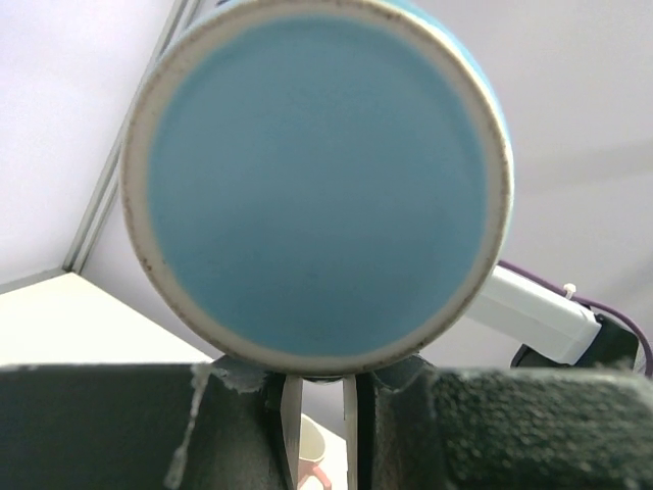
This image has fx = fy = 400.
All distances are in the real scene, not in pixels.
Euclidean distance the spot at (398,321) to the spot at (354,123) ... 1.4 inches
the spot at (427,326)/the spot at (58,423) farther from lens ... the spot at (427,326)
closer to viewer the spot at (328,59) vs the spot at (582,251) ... the spot at (328,59)
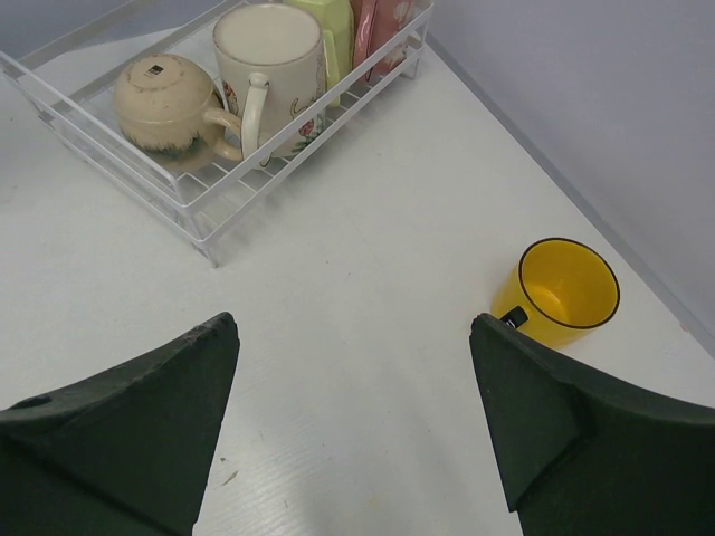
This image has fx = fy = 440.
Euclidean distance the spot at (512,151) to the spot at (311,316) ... 13.4 inches
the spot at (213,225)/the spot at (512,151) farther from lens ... the spot at (512,151)
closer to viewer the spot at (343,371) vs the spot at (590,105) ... the spot at (343,371)
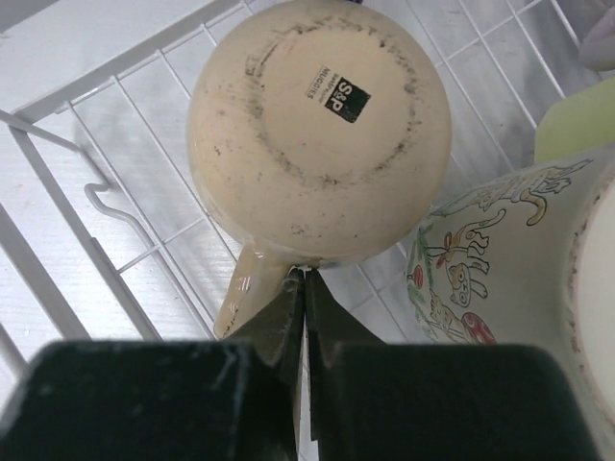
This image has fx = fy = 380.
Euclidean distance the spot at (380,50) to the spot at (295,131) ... 1.4 inches
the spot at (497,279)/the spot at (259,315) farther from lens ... the spot at (497,279)
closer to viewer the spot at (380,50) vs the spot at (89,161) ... the spot at (380,50)
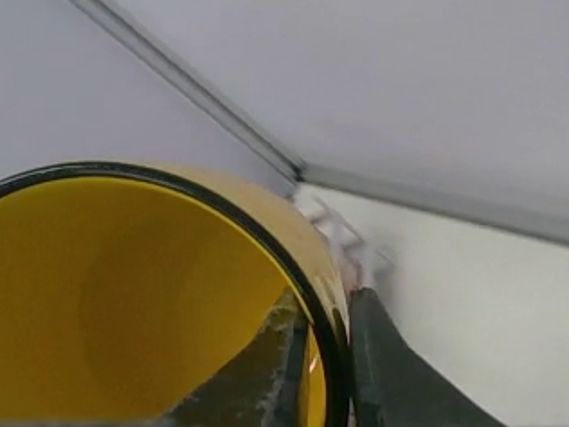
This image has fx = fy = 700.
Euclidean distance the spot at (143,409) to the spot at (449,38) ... 14.7 inches
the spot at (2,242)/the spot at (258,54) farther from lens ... the spot at (258,54)
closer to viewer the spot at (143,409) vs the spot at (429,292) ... the spot at (143,409)
